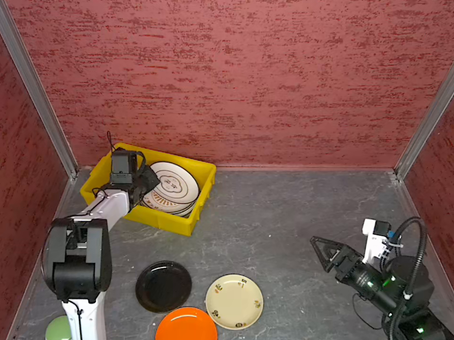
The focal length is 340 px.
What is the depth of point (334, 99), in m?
1.063
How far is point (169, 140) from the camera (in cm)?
118.9
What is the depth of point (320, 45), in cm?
93.0
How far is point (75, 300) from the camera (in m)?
0.589
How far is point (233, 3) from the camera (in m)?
0.843
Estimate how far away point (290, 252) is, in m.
1.025
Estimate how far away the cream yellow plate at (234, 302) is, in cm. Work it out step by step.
True size ≈ 15.3 cm
Endpoints: (234, 273), (234, 330)
Size in the image = 330 - 273 = 57 px
Distance = focal length * true size / size in the image = 340 * 15.3 / 57 = 91.3 cm
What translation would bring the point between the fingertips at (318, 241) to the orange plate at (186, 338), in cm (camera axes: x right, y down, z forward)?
-29.8, 25.0, 9.6
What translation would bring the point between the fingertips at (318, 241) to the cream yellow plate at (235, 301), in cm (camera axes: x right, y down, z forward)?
-17.4, 17.9, 16.4
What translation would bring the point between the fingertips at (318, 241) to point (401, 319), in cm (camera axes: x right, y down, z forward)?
9.1, 11.0, -17.3
